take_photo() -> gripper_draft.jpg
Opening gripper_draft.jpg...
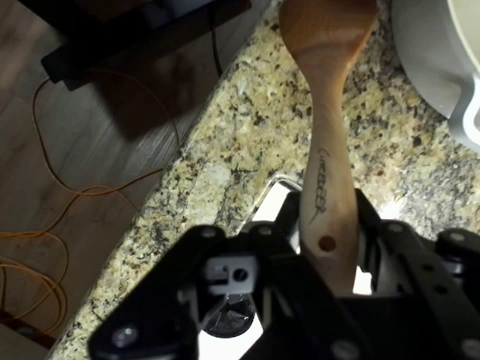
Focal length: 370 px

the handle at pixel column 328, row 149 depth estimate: 153 millimeters
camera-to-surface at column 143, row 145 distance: 1171 millimeters
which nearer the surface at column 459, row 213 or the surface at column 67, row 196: The surface at column 459, row 213
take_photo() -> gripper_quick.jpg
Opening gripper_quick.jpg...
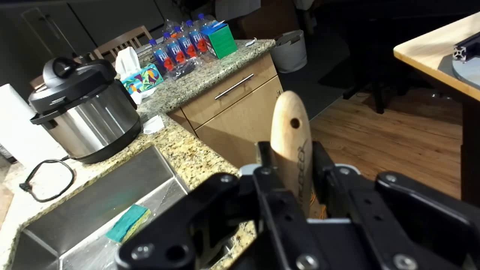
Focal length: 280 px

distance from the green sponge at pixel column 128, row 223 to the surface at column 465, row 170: 856 millimeters
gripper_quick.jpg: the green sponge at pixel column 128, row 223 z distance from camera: 758 millimeters
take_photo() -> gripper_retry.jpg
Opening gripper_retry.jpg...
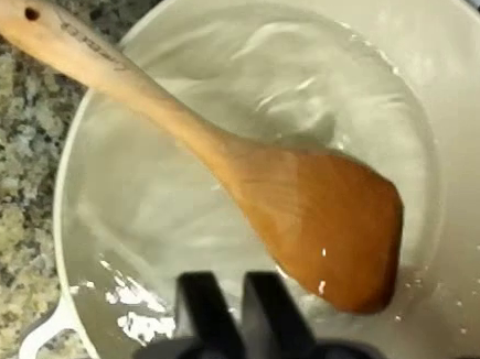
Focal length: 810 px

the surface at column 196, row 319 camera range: 150 millimeters
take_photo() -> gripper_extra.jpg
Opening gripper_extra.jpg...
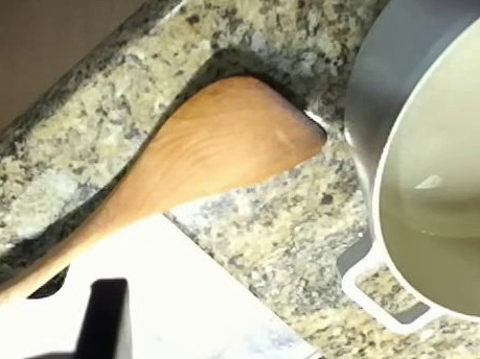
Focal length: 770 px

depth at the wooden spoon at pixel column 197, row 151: 516 millimeters
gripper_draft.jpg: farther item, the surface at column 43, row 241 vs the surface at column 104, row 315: The surface at column 43, row 241
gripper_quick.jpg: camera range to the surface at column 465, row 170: 641 millimeters
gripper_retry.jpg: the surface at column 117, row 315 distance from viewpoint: 436 millimeters
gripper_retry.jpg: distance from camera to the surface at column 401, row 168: 506 millimeters
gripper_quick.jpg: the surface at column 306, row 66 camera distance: 2912 millimeters
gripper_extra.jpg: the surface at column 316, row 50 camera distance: 502 millimeters
